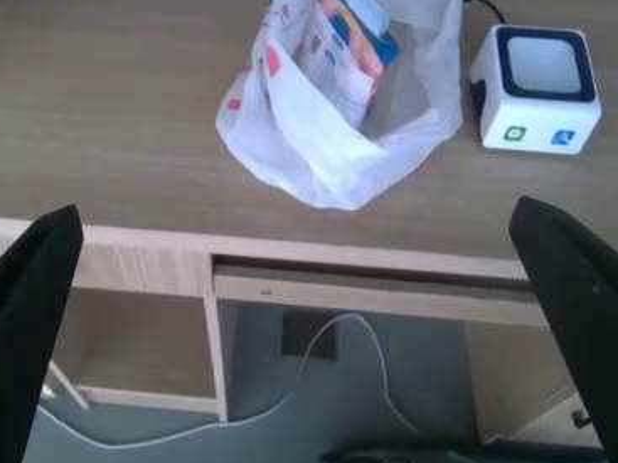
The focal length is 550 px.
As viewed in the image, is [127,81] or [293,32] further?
[127,81]

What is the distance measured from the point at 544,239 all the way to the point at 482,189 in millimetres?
424

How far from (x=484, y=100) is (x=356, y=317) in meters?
0.724

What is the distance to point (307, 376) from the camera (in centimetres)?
112.2

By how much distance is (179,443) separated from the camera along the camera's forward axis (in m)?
1.020

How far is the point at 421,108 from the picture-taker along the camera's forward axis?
550mm

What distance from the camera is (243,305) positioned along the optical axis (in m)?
1.185

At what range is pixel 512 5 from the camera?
0.709 m

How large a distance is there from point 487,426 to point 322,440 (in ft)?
0.986

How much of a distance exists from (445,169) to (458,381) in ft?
2.407

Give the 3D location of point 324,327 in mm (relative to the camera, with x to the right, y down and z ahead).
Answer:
(26, 203, 1178)

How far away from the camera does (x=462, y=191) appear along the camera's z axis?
527 millimetres

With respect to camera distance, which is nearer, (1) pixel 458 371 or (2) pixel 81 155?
(2) pixel 81 155

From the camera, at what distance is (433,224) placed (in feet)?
1.641

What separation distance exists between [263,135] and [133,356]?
2.160 feet

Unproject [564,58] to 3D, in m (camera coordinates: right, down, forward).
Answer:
(0.234, -0.160, 0.555)

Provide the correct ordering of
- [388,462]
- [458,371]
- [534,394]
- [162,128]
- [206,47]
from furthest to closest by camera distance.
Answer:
[458,371]
[388,462]
[534,394]
[206,47]
[162,128]

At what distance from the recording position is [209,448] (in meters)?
1.021

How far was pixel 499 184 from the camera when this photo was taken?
538 millimetres

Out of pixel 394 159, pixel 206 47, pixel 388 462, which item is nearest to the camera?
pixel 394 159

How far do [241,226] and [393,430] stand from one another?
0.751 meters

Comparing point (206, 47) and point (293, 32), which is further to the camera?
point (206, 47)

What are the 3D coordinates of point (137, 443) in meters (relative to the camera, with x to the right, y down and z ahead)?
(-0.324, 0.400, 1.010)
